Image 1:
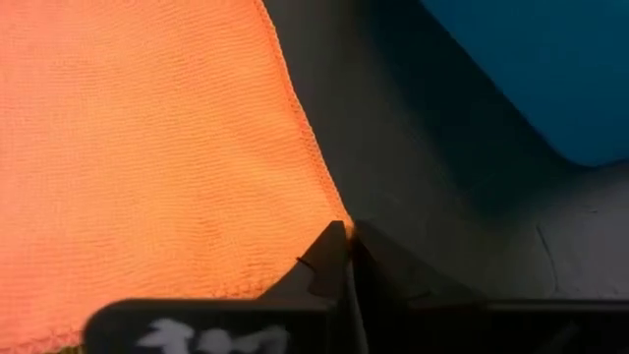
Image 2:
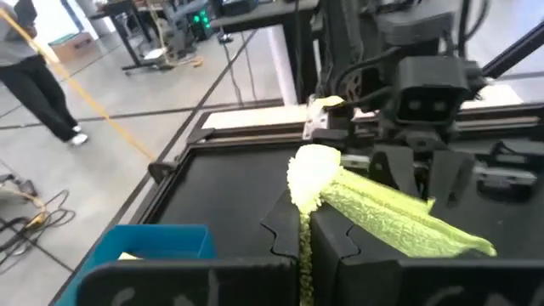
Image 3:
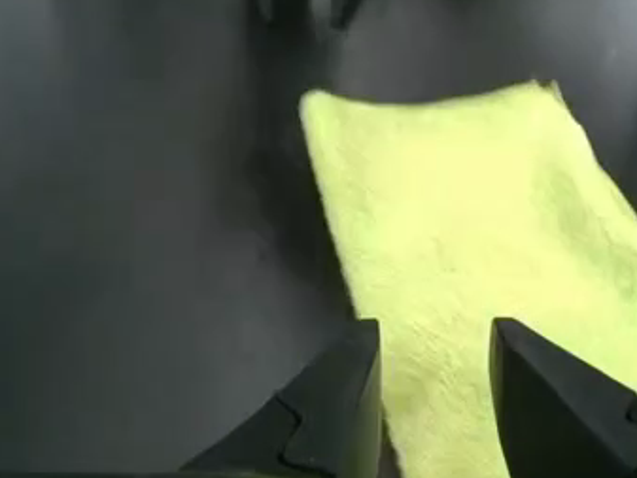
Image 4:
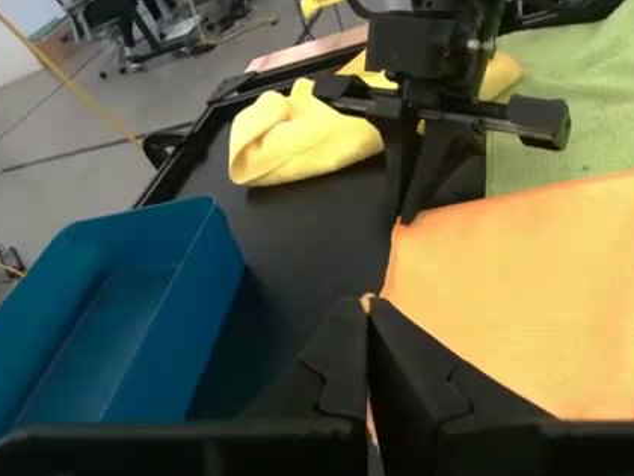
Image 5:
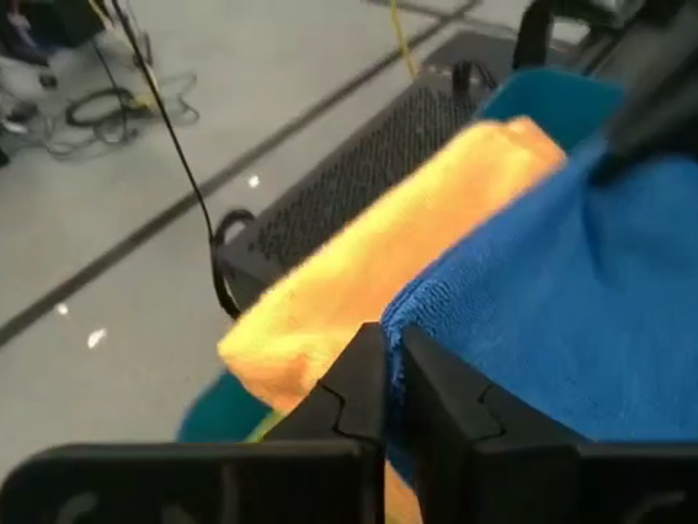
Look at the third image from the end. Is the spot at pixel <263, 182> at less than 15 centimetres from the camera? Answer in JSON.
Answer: {"result": false}
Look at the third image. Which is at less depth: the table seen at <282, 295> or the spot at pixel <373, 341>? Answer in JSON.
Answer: {"result": "spot at pixel <373, 341>"}
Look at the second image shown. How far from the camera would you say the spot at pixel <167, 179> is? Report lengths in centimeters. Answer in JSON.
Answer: {"result_cm": 60.6}
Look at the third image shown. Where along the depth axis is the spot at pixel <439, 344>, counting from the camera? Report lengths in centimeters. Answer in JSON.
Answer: {"result_cm": 22.3}
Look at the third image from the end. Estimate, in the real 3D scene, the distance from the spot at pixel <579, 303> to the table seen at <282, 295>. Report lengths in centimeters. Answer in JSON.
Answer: {"result_cm": 11.9}
